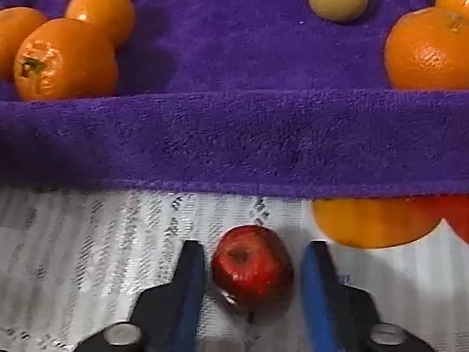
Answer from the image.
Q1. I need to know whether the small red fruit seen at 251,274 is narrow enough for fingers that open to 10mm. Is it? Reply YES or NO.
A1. NO

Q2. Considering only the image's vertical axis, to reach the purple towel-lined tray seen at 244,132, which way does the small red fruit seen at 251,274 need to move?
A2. up

